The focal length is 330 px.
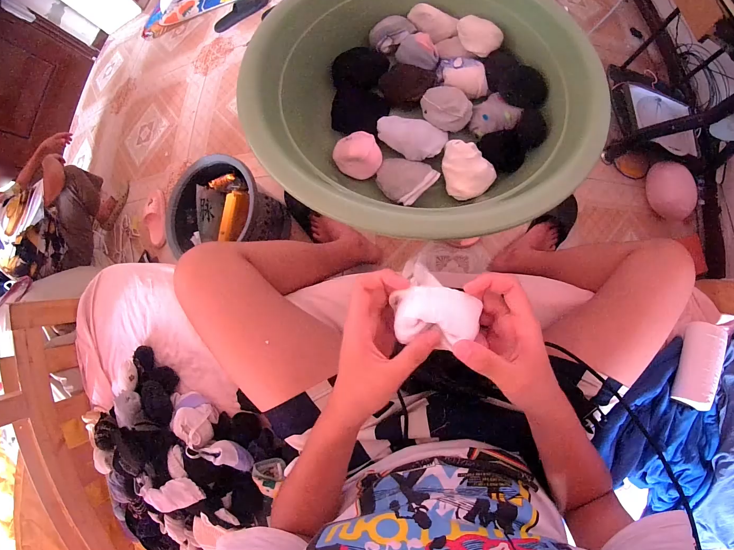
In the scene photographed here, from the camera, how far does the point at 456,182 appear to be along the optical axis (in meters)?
0.42

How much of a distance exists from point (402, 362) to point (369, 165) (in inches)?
11.57

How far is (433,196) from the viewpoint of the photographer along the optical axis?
1.515 feet

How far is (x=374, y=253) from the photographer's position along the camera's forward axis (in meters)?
0.84

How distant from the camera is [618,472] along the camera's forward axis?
34.5 cm

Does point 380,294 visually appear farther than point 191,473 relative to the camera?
No

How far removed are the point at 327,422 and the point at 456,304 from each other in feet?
0.54

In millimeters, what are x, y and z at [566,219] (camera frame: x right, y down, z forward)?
(558, -164, 785)

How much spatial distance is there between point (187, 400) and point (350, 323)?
0.50 meters

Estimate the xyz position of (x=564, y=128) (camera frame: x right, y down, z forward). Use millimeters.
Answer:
(254, -200, 338)

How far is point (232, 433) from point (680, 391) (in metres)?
0.86

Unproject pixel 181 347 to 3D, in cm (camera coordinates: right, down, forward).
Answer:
(-39.6, 14.5, 59.1)

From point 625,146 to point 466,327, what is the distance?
3.323 ft

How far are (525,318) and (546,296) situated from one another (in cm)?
26.9

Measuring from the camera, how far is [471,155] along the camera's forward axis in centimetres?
40.8

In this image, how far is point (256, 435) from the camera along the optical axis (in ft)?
1.68

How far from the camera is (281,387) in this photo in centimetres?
41.8

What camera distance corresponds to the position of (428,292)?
264 millimetres

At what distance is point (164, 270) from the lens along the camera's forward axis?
62.9 cm
